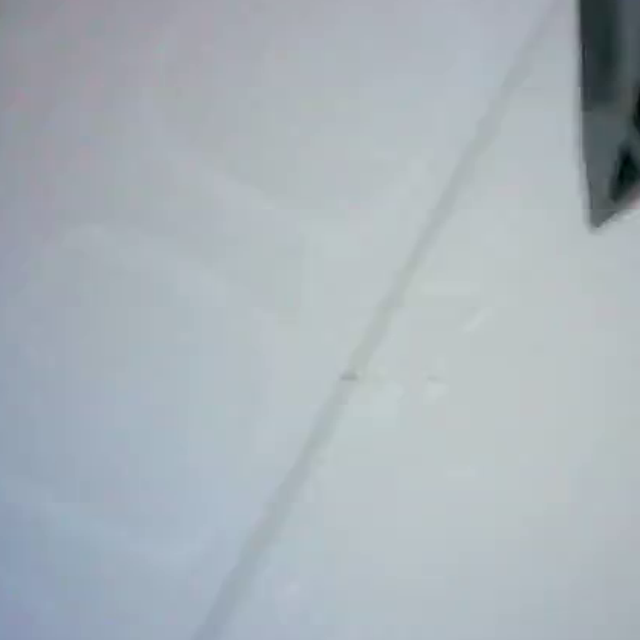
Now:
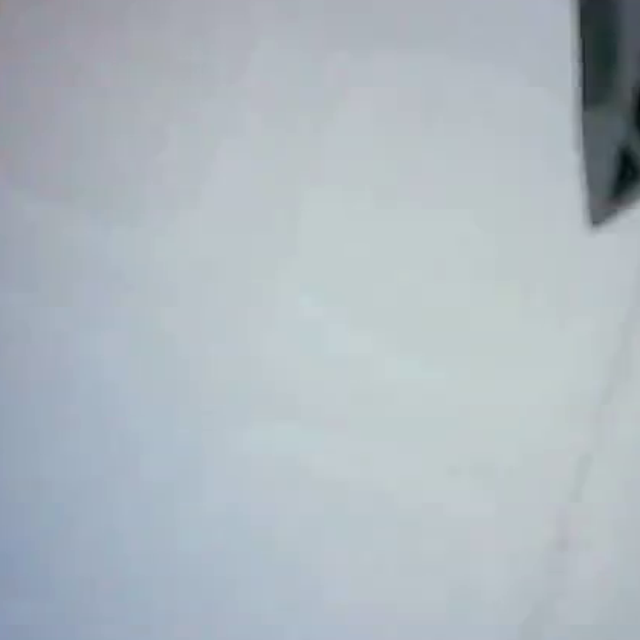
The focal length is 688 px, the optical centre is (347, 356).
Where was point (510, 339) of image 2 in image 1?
[583, 441]
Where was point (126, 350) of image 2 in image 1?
[221, 394]
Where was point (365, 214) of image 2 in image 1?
[462, 303]
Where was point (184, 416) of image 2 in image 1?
[264, 464]
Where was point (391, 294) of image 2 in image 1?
[476, 380]
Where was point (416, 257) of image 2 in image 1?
[503, 350]
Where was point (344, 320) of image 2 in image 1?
[428, 397]
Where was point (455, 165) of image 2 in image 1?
[551, 272]
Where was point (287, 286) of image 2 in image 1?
[380, 358]
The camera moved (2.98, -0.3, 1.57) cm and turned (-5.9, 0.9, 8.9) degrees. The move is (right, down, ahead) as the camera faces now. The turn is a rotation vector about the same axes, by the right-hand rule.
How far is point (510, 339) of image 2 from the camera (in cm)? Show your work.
Match in image 1: (583, 441)
Lens distortion: small
Corrected for the turn = (583, 441) rotated by (5.9, -0.9, -8.9) degrees = (575, 334)
Disparity in x = 575 − 510 = 65 px
Pixels from centre = 575 − 347 = 228 px
Depth = (focal length × move right − pixels from centre × move ahead) / disparity = (688 × 2.98 − 228 × 1.57) / 65 = (2050.24 − 357.96) / 65 = 1692.28 / 65 = 26.0 cm
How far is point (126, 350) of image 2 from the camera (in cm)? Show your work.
Match in image 1: (221, 394)
Lens distortion: small
Corrected for the turn = (221, 394) rotated by (5.9, -0.9, -8.9) degrees = (212, 343)
Disparity in x = 212 − 126 = 86 px
Pixels from centre = 212 − 347 = -135 px
Depth = (focal length × move right − pixels from centre × move ahead) / disparity = (688 × 2.98 − (-135) × 1.57) / 86 = (2050.24 − (-211.95)) / 86 = 2262.19 / 86 = 26.3 cm
